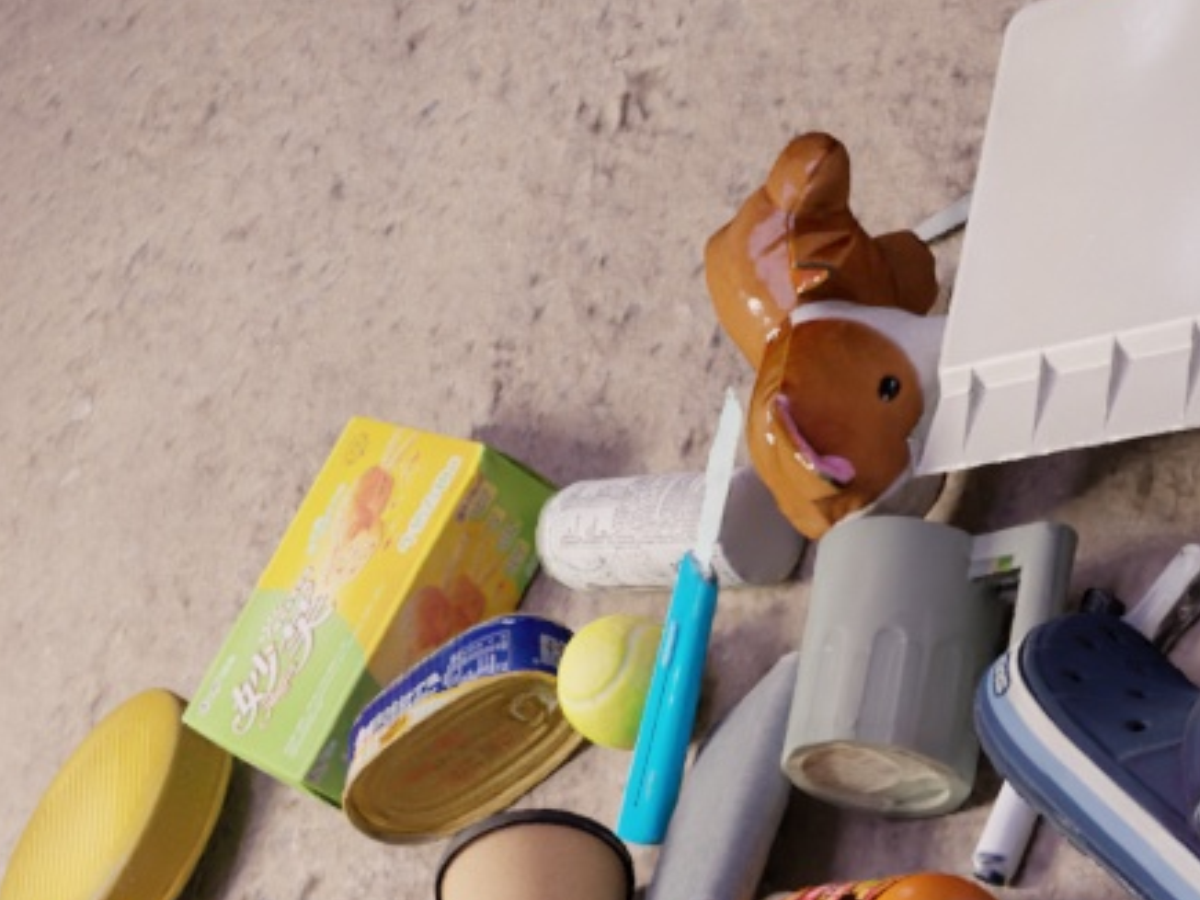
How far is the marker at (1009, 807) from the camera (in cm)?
102.2
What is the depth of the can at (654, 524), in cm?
124.8
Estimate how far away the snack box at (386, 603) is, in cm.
140.2
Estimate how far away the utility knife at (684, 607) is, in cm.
114.7
